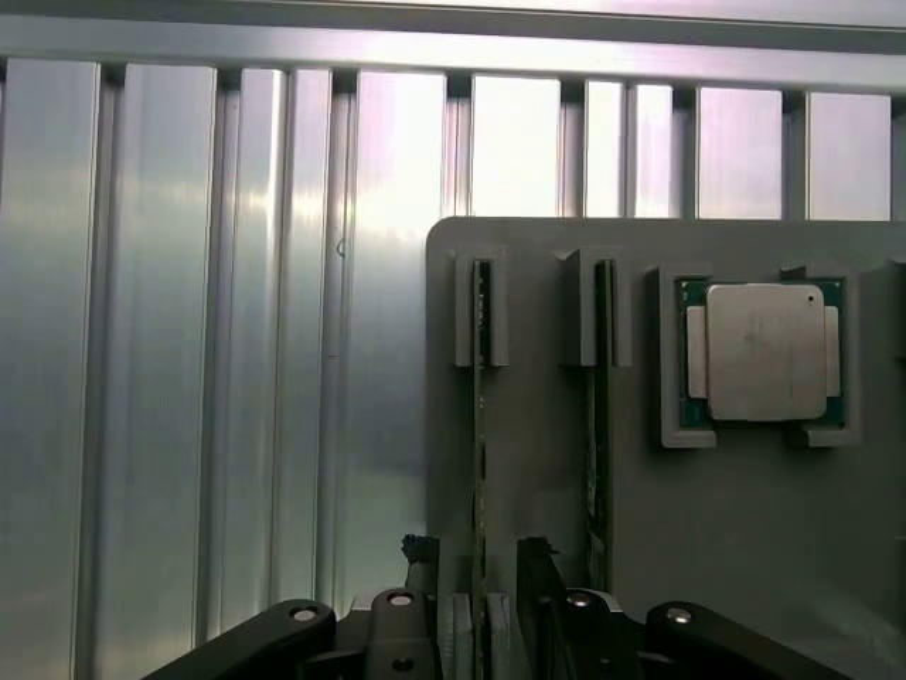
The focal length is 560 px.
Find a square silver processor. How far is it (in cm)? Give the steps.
Position in the image: (766, 326)
Opposite edges: (765, 283), (767, 419)
Apparent size = √((767 - 765)² + (419 - 283)²) = 136 px
Physical size ≈ 4.2 cm
Depth = focal length × physical size / apparent size = 560 × 4.2 / 136 = 17.3 cm
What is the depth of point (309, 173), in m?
0.19
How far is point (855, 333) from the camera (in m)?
0.17
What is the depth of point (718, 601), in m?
0.18
